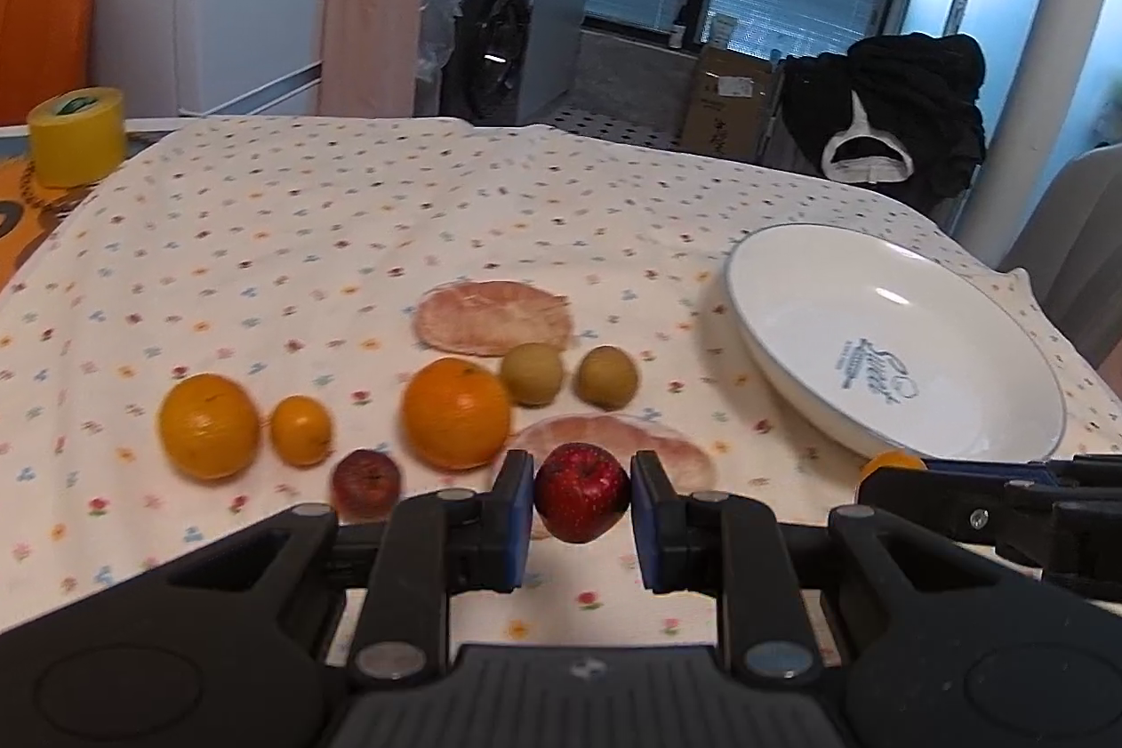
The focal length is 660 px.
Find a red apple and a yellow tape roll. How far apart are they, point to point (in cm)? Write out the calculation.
Red apple: at (581, 492), depth ≈ 13.7 cm
Yellow tape roll: at (77, 134), depth ≈ 34.6 cm
Gap across the image ≈ 38.5 cm
Depth gap = 34.6 − 13.7 = 20.9 cm
Distance = √(gap across the image² + depth gap²) = √(38.5² + 20.9²) = 43.8 cm
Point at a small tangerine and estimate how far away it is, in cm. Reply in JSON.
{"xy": [301, 428], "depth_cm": 22.2}
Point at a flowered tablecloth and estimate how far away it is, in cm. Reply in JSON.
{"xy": [308, 214], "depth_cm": 37.4}
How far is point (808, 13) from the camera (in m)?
2.50
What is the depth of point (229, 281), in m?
0.31
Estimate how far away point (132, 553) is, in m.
0.17
